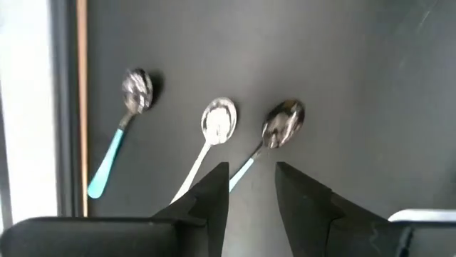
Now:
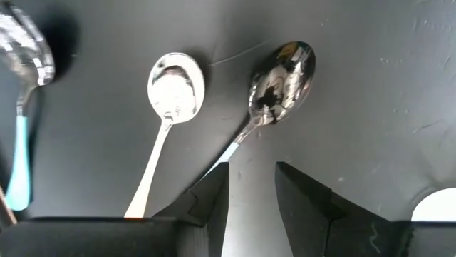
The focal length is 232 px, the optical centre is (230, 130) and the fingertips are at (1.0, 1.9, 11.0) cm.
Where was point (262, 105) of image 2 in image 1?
[270, 136]
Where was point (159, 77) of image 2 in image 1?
[210, 112]
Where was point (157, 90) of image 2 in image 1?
[209, 120]
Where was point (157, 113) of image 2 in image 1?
[204, 135]
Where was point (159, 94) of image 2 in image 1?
[209, 122]
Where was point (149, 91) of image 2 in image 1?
[203, 120]
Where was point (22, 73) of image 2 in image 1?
[131, 105]
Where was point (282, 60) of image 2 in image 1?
[285, 109]
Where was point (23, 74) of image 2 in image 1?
[131, 106]
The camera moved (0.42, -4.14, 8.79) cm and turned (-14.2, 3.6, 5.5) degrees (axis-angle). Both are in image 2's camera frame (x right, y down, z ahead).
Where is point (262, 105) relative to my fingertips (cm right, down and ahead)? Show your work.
Same point in image 1: (270, 136)
Lens distortion: small
Corrected for the turn = (270, 136) rotated by (14.2, -3.6, -5.5) degrees = (254, 75)
Disparity in y = 75 - 105 = -30 px
Pixels from centre = 75 - 130 = -55 px
Depth = (focal length * move down - pixels from centre * move ahead) / disparity = (232 * (-4.14) - (-55) * 8.79) / (-30) = (-960.48 - (-483.45)) / (-30) = -477.03 / (-30) = 15.9 cm
Right of the camera = (x - centre x) * depth / focal length = (262 - 230) * 15.9 / 232 = 2.2 cm
Down from the camera = (y - centre y) * depth / focal length = (105 - 130) * 15.9 / 232 = -1.7 cm
From the fingertips = (right, down, depth) - fingertips = (2.2, -1.7, 15.9) - (1.0, 1.9, 11.0) = (1.2, -3.6, 4.9) cm
Between the fingers? no
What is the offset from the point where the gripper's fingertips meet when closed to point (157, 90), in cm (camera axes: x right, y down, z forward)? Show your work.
Same point in image 1: (209, 120)
Lens distortion: small
Corrected for the turn = (209, 120) rotated by (14.2, -3.6, -5.5) degrees = (189, 63)
Disparity in x = 189 - 157 = 32 px
Pixels from centre = 189 - 230 = -41 px
Depth = (focal length * move right - pixels from centre * move ahead) / disparity = (232 * 0.42 - (-41) * 8.79) / 32 = (97.44 - (-360.39)) / 32 = 457.83 / 32 = 14.3 cm
Right of the camera = (x - centre x) * depth / focal length = (157 - 230) * 14.3 / 232 = -4.5 cm
Down from the camera = (y - centre y) * depth / focal length = (90 - 130) * 14.3 / 232 = -2.5 cm
From the fingertips = (right, down, depth) - fingertips = (-4.5, -2.5, 14.3) - (1.0, 1.9, 11.0) = (-5.5, -4.4, 3.3) cm
Between the fingers? no
